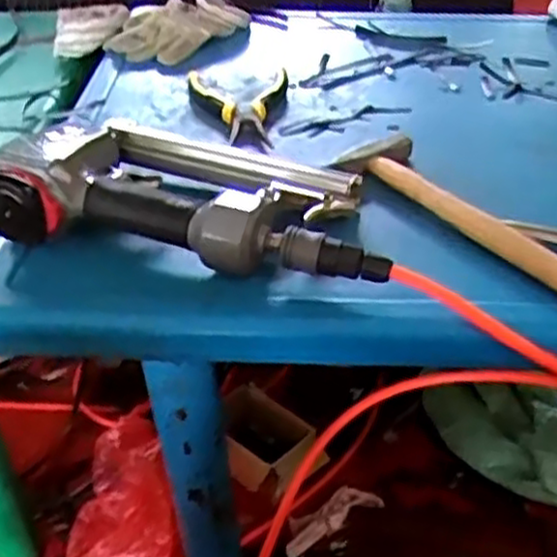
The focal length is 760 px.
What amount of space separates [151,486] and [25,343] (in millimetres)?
431

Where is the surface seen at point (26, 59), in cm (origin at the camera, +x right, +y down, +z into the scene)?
(-29.0, -25.2, 89.0)

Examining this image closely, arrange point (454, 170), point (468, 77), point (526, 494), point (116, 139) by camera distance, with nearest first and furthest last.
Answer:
point (116, 139), point (454, 170), point (468, 77), point (526, 494)

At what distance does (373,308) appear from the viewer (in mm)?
500

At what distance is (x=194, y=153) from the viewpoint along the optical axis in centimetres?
61.2

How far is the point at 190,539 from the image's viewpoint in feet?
2.503

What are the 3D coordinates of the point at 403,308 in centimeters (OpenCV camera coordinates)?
(8.2, 2.0, 49.4)

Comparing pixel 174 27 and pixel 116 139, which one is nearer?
pixel 116 139

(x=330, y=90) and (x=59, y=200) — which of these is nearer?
(x=59, y=200)

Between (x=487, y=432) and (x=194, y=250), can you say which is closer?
(x=194, y=250)

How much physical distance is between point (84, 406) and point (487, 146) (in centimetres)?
68.9

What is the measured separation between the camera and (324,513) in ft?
3.075

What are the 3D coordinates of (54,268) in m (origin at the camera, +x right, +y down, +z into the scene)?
(-0.159, -0.007, 0.544)

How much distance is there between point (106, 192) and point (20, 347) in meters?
0.122

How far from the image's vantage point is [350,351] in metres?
0.495

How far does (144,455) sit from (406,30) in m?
0.599

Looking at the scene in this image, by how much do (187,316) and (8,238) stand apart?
5.79 inches

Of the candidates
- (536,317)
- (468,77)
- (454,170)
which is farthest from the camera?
(468,77)

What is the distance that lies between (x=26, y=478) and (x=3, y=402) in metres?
0.147

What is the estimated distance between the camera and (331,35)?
948 mm

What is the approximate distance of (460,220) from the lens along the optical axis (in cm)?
55.8

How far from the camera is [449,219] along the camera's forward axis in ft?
1.863

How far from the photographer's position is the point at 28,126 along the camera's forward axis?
0.741 meters
